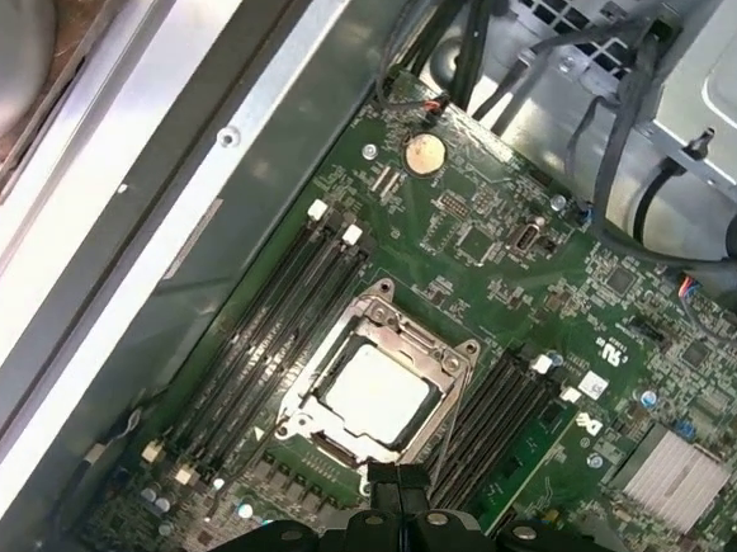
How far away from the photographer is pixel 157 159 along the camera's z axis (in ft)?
0.363

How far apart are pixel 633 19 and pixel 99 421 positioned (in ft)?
0.938

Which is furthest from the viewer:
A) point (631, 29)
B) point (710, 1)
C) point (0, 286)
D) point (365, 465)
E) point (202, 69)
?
point (0, 286)

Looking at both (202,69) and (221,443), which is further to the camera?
(221,443)

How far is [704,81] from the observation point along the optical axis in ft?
0.589

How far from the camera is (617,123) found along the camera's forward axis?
0.642ft

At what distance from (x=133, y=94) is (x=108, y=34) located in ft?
0.113

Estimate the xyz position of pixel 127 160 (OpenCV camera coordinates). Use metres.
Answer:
(-0.137, -0.066, 0.286)

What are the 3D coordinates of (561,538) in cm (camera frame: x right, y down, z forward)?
(4.1, 5.6, 10.4)

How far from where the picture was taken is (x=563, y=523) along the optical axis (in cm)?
25.9

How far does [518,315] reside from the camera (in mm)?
267

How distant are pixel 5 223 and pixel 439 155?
248mm

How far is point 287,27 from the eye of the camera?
0.362 ft

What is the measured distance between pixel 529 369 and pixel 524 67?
16.2 centimetres

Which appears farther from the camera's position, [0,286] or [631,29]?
[0,286]

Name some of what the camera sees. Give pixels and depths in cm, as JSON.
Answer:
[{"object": "cpu", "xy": [372, 391], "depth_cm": 26.0}, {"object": "motherboard socket", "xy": [296, 413], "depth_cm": 26.3}]

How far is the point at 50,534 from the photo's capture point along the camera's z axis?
0.719 feet

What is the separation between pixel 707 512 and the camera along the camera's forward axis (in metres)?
0.274
